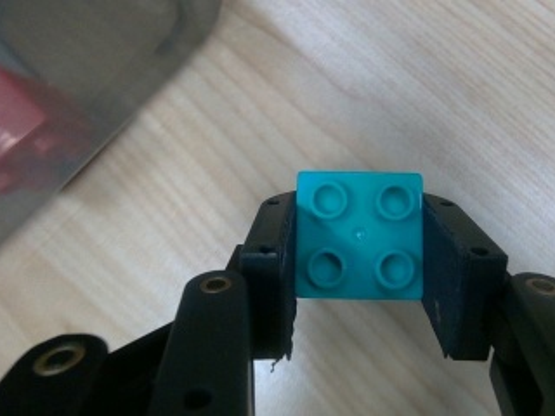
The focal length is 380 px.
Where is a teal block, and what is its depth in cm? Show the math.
Pixel: (358, 212)
Edge pixels: (359, 172), (359, 297)
Size in pixels = 297 - 172 = 125 px
Real size ≈ 3.1 cm
Depth = focal length · real size / size in pixels = 380 · 3.1 / 125 = 9.4 cm
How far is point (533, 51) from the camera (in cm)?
13.3
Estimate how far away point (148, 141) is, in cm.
13.6
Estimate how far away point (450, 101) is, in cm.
13.3
